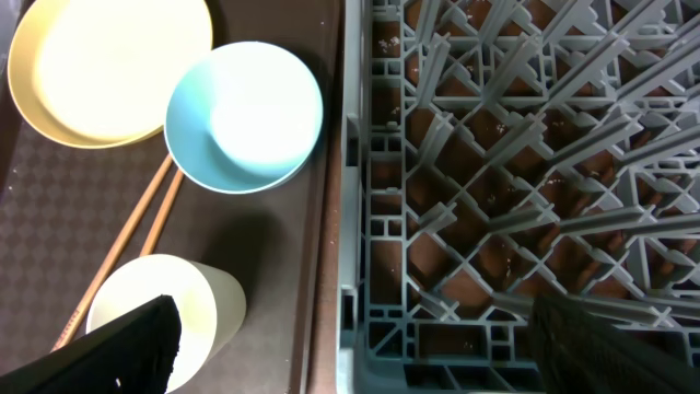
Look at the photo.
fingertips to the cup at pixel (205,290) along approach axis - 9 cm.
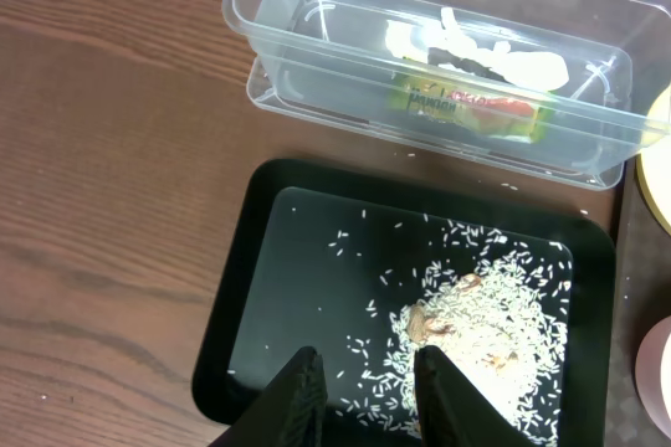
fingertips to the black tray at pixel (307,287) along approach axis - 19 cm.
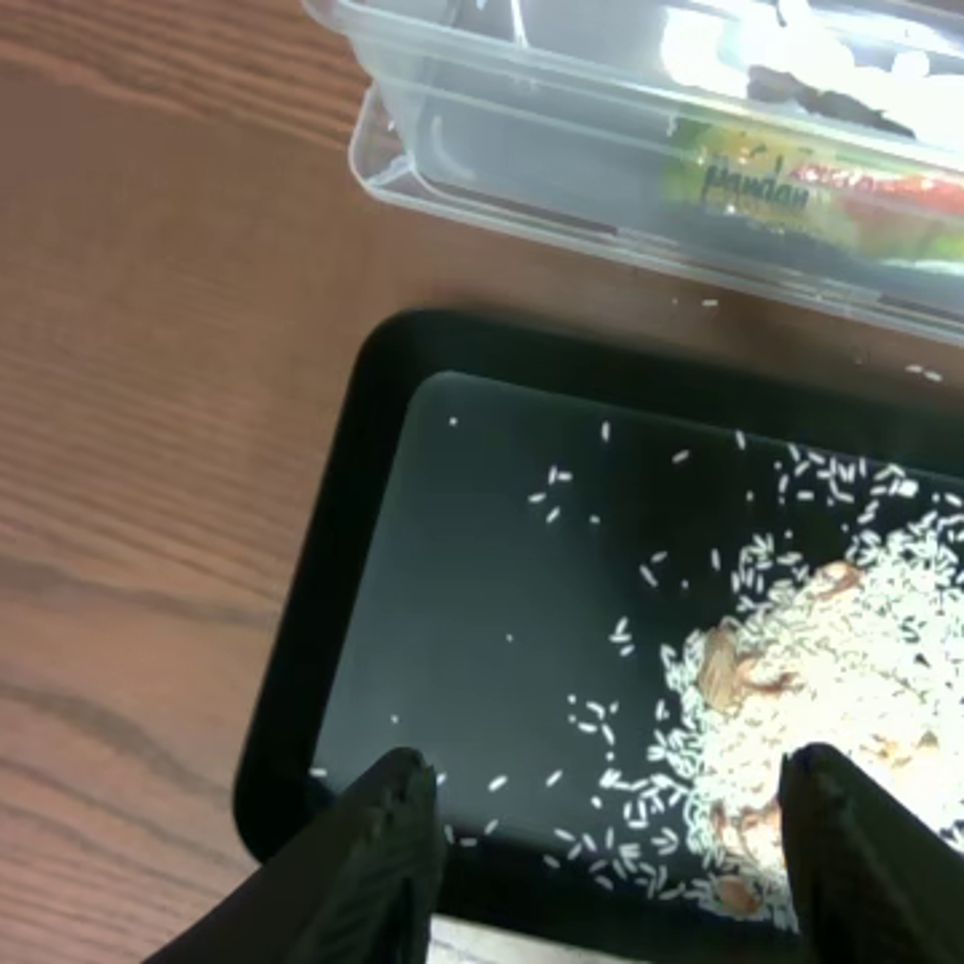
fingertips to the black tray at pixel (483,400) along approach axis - 24 cm.
